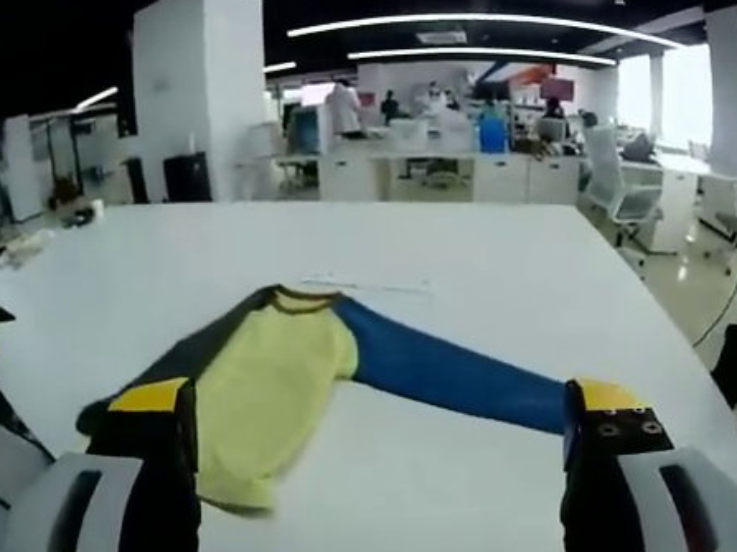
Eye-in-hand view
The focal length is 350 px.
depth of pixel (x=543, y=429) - 0.342 meters
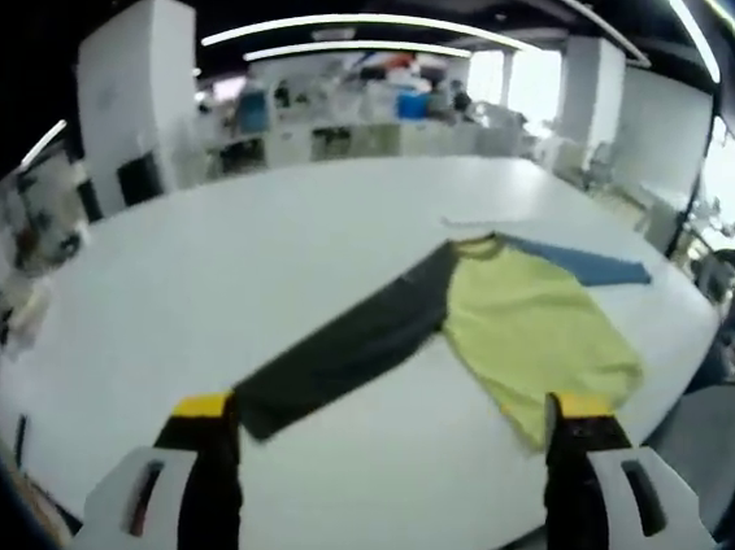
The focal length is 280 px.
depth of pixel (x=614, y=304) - 0.382 meters
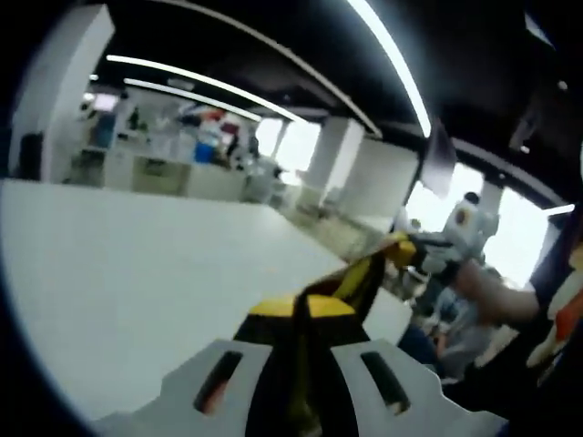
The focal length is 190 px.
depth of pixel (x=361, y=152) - 5.164 meters
